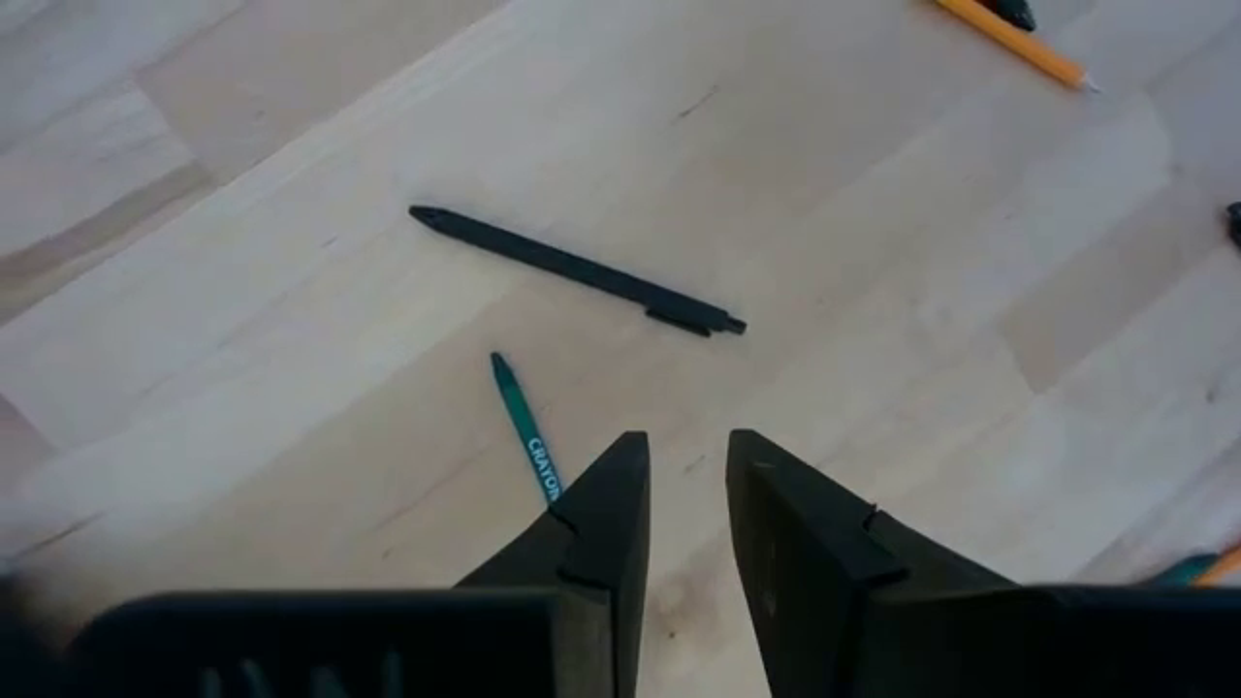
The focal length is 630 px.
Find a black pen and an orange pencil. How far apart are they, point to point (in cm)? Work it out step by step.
Black pen: pixel (673, 309), depth ≈ 26.7 cm
Orange pencil: pixel (1061, 70), depth ≈ 29.1 cm
Difference in the image plane ≈ 21.7 cm
Depth difference = 29.1 - 26.7 = 2.4 cm
Straight-line distance = sqrt(difference in the image plane^2 + depth difference^2) = sqrt(21.7^2 + 2.4^2) = 21.8 cm
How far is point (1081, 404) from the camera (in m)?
0.32
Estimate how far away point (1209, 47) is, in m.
0.31
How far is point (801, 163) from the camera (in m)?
0.28
